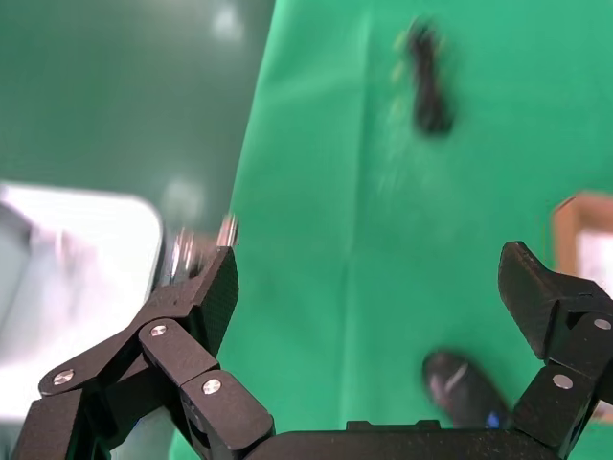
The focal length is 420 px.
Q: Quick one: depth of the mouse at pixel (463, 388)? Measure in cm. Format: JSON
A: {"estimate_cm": 40.1}
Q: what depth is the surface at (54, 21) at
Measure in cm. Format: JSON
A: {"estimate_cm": 61.4}
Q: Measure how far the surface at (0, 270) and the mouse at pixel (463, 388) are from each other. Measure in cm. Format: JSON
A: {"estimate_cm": 47.7}
